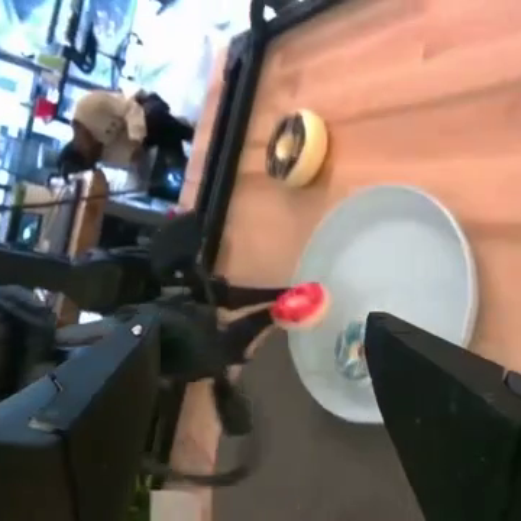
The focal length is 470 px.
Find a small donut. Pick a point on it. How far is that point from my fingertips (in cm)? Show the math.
Where the fingertips would meet: pixel (273, 337), depth ≈ 10.9 cm
Small donut: pixel (295, 152), depth ≈ 48.0 cm
Forward = object depth - fingertip depth = 48.0 - 10.9 = 37.1 cm
Right of the fingertips ≈ 5.9 cm
Down from the fingertips ≈ -12.5 cm
Distance = sqrt(forward^2 + right^2 + down^2) = sqrt(37.1^2 + 5.9^2 + (-12.5)^2) = 39.6 cm
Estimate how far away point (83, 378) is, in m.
0.07
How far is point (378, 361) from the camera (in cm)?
10.1
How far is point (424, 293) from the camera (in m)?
0.34
